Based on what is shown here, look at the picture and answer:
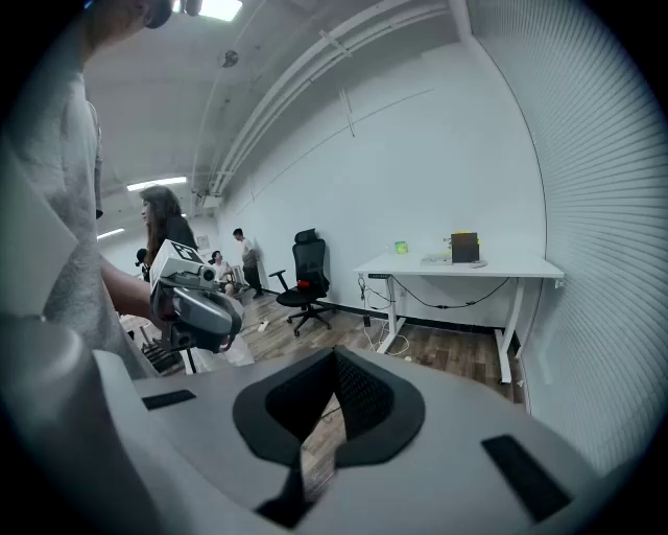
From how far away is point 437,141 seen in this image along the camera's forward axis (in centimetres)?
90.3

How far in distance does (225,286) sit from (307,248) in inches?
78.69

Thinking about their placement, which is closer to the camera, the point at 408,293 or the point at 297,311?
the point at 408,293

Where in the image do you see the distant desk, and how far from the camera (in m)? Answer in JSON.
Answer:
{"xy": [460, 269], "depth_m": 0.677}

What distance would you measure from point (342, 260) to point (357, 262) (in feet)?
0.669

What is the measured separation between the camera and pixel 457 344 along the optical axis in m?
1.049

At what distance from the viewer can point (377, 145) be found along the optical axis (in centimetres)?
122.0

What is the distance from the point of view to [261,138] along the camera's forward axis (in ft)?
7.539

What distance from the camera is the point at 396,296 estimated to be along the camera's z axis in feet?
5.032

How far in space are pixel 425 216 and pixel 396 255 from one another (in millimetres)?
411

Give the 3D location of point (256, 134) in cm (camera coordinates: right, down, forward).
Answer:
(-114.9, -202.1, 173.9)

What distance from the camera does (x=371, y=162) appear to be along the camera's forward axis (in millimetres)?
1313

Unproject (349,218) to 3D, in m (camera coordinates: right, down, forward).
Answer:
(0.158, -0.573, 1.653)

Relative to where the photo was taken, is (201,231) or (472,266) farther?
(201,231)

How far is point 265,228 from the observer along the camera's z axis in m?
2.824

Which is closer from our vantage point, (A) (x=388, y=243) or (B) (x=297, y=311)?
(A) (x=388, y=243)

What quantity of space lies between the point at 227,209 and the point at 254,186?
2.165m

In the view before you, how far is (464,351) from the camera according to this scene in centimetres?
95.4
